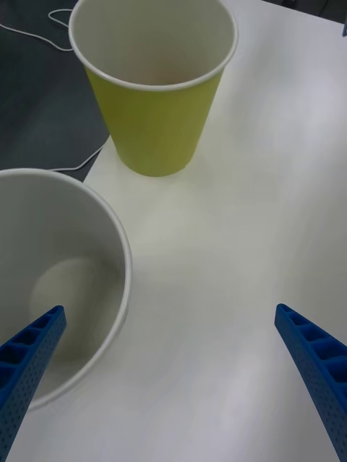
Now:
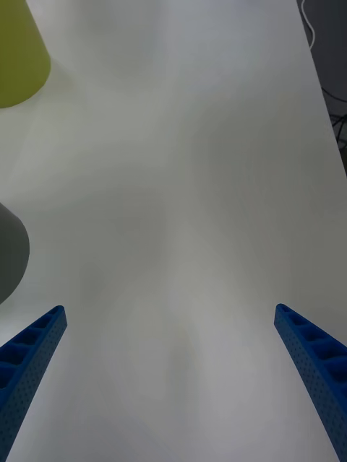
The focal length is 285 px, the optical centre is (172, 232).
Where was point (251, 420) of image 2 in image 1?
out of view
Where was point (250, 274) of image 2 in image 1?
[296, 424]
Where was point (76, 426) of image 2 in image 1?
out of view
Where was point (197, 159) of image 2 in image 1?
[287, 299]
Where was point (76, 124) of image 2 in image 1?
[198, 219]
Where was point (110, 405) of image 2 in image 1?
out of view
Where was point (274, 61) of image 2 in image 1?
out of view
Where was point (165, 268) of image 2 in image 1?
[230, 387]
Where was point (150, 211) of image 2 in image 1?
[234, 330]
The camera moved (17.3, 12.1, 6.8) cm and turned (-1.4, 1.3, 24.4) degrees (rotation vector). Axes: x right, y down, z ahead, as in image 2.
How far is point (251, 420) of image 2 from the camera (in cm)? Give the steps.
Match in image 1: out of view, so can't triangulate
Depth: about 30.8 cm
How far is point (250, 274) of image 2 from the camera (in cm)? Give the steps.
Match in image 1: (296, 424)
Lens distortion: small
With the camera's turn undone = (296, 424) rotated by (1.4, -1.3, -24.4) degrees = (352, 347)
Parallax in x = 352 - 250 = 102 px
Pixels from centre = 352 - 172 = 180 px
Depth = (focal length * move right - pixels from centre * move ahead) / parallax = (285 * 17.3 - 180 * 6.8) / 102 = (4930.5 - 1224) / 102 = 3706.5 / 102 = 36.3 cm
